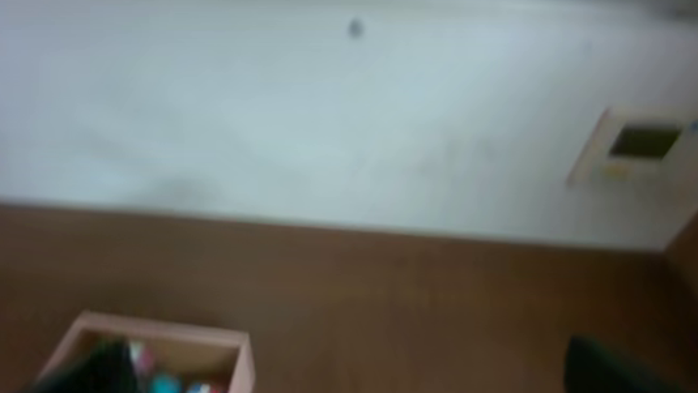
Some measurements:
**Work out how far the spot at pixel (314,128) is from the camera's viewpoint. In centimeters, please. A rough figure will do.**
60

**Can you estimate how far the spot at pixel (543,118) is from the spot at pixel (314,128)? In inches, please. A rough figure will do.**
12

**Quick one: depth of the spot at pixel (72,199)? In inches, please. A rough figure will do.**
28

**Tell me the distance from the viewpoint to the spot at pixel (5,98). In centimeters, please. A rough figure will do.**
58

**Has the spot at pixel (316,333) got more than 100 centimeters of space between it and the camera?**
No.

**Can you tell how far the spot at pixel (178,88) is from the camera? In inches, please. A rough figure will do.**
22

